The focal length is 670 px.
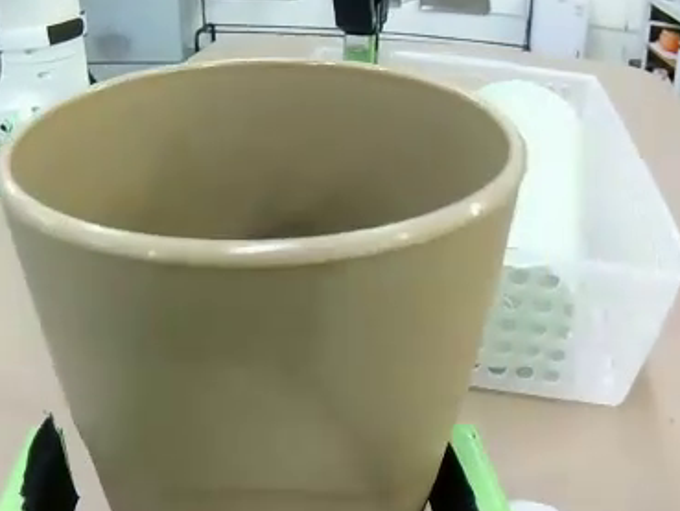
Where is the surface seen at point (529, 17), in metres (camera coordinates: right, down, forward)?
(1.051, -1.263, 3.375)

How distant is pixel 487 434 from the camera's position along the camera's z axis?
26.0 cm

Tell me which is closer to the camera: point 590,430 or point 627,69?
point 590,430

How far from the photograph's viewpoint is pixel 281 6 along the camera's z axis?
3.739m

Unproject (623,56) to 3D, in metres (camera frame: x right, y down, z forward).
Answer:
(1.621, -1.092, 3.436)

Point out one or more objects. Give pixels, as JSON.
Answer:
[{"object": "standing tan cup", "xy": [258, 331]}]

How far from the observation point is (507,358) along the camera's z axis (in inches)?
10.65

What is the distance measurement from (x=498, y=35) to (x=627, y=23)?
749 mm

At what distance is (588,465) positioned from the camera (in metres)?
0.244

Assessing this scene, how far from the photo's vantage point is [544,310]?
250 mm

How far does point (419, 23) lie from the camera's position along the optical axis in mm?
3584

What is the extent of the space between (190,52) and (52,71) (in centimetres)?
320.6

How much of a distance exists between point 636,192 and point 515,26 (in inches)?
138.08

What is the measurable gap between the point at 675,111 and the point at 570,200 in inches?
18.03

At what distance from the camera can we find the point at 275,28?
3808mm

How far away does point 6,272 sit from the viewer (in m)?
0.346
